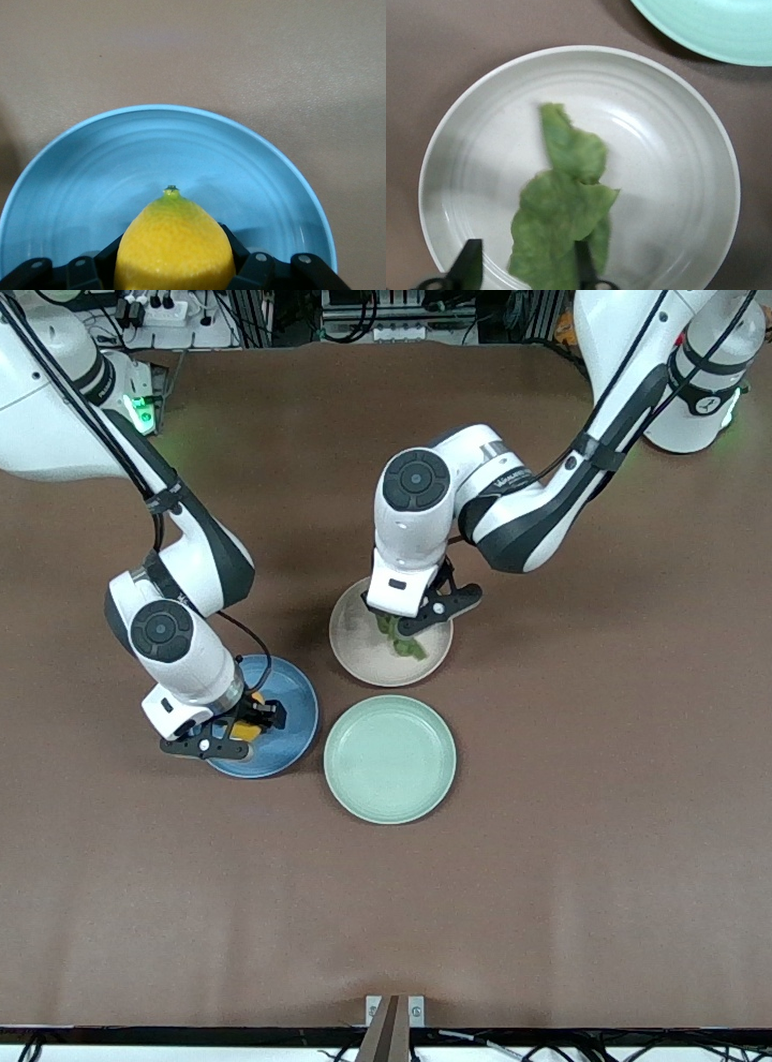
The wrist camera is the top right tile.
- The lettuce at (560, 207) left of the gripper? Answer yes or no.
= no
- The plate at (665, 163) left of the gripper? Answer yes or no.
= no
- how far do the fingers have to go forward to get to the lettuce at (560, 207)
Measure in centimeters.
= 4.7
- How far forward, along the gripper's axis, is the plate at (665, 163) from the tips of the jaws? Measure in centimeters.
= 5.8
